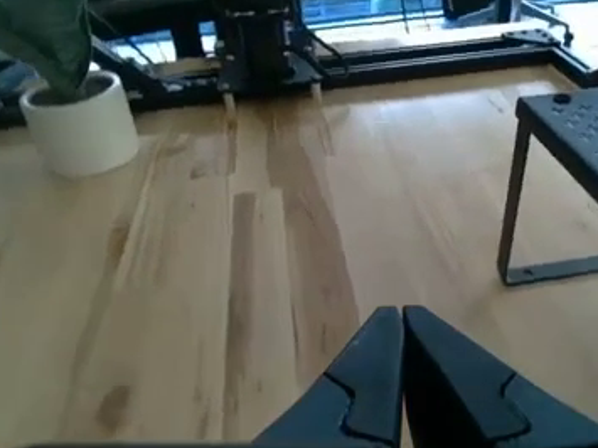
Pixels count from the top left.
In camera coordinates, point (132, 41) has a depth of 97.0 cm.
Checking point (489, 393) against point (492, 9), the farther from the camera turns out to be point (492, 9).
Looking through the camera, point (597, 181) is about 22.9 cm away.
